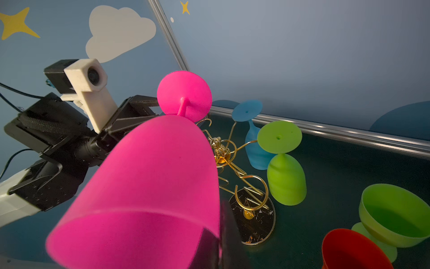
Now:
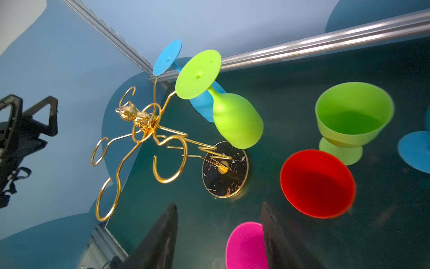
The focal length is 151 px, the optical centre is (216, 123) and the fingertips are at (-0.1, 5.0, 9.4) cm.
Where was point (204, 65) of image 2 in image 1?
[285, 132]
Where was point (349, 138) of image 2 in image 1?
[390, 234]
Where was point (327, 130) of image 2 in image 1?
[370, 218]
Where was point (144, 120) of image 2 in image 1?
[222, 151]
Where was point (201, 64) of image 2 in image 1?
[282, 130]
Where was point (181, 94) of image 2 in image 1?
[263, 146]
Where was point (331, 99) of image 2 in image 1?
[376, 193]
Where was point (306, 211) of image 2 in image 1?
out of view
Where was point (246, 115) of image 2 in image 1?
[298, 178]
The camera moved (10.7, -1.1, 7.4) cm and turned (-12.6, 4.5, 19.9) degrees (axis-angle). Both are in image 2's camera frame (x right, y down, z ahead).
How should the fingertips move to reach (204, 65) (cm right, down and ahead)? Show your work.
Match in image 1: (285, 132)
Lens distortion: small
Without the rotation = (285, 132) rotated by (12.6, -4.5, -19.9) degrees = (266, 77)
Disparity in x = 266 - 204 = 62 px
Pixels from centre = 266 - 216 = 50 px
Depth = (focal length * move right - pixels from centre * move ahead) / disparity = (151 * 10.7 - 50 * 7.4) / 62 = (1615.7 - 370) / 62 = 1245.7 / 62 = 20.1 cm
Right of the camera ~ -1.5 cm
Down from the camera ~ -7.3 cm
From the fingertips = (right, down, depth) - fingertips = (-1.5, -7.3, 20.1) - (-0.1, 5.0, 9.4) = (-1.4, -12.3, 10.7) cm
If I closed now, would that point be between the fingertips? no
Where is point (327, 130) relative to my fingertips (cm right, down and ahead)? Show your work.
Match in image 1: (370, 218)
Lens distortion: small
Without the rotation = (370, 218) rotated by (12.6, -4.5, -19.9) degrees = (353, 126)
Disparity in x = 353 - 327 = 26 px
Pixels from centre = 353 - 216 = 137 px
Depth = (focal length * move right - pixels from centre * move ahead) / disparity = (151 * 10.7 - 137 * 7.4) / 26 = (1615.7 - 1013.8) / 26 = 601.9 / 26 = 23.1 cm
Right of the camera = (x - centre x) * depth / focal length = (327 - 216) * 23.1 / 151 = 17.0 cm
Down from the camera = (y - centre y) * depth / focal length = (130 - 123) * 23.1 / 151 = 1.1 cm
From the fingertips = (right, down, depth) - fingertips = (17.0, 1.1, 23.1) - (-0.1, 5.0, 9.4) = (17.1, -3.9, 13.7) cm
If I closed now, would that point be between the fingertips? no
